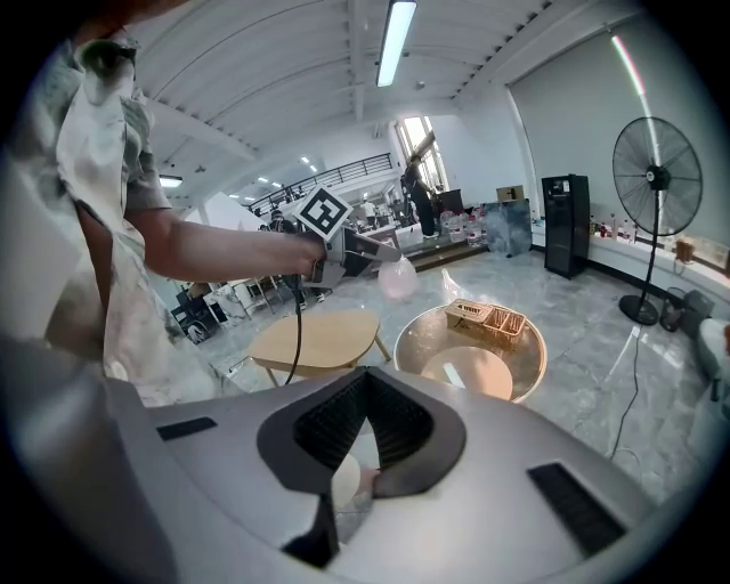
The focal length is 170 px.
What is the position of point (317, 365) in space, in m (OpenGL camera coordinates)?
(-0.250, -0.406, -0.798)

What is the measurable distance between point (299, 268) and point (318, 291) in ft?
9.225

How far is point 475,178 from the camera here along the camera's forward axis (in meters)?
2.942

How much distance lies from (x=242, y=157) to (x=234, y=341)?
3326 mm

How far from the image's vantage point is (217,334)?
3010mm

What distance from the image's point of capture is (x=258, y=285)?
2.930 m

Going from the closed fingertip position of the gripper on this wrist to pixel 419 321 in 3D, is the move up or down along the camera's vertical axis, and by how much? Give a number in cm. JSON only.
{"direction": "down", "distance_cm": 14.8}

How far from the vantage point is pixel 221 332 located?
3.039 metres

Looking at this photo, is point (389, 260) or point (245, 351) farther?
point (245, 351)

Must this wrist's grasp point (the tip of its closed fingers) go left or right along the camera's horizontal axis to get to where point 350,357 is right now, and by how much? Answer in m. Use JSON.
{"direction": "left", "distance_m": 0.076}

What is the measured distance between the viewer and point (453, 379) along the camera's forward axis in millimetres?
790

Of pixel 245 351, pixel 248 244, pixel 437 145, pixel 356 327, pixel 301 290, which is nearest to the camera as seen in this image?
pixel 248 244

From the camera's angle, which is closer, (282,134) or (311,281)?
(311,281)

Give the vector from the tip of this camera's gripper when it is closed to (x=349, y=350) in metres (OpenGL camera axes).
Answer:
(-0.086, -0.284, -0.735)

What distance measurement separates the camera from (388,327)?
5.715 feet

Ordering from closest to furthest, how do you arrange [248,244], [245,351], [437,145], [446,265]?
[248,244] → [245,351] → [446,265] → [437,145]

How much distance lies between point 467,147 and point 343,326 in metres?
4.174

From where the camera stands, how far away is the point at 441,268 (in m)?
2.653

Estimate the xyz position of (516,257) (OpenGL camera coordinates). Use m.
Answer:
(2.262, 0.416, -2.146)

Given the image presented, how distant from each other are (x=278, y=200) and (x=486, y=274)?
909.3 cm

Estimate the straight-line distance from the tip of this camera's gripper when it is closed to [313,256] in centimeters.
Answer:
21.3

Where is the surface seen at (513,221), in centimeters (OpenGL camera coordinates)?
(214.5, 92.1, -201.0)

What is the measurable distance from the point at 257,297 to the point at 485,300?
424.8cm

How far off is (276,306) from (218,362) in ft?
5.403

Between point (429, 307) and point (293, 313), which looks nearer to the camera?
point (429, 307)

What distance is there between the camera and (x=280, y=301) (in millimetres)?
3590

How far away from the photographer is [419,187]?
10.340ft
